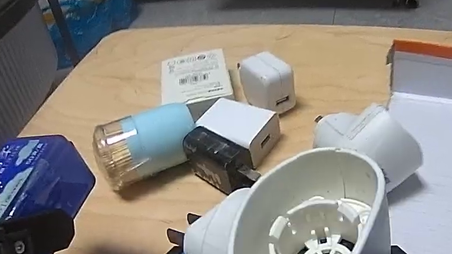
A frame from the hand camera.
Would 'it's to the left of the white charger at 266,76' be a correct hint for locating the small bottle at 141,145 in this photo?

yes

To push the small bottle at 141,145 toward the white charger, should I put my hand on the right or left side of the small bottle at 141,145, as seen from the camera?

left

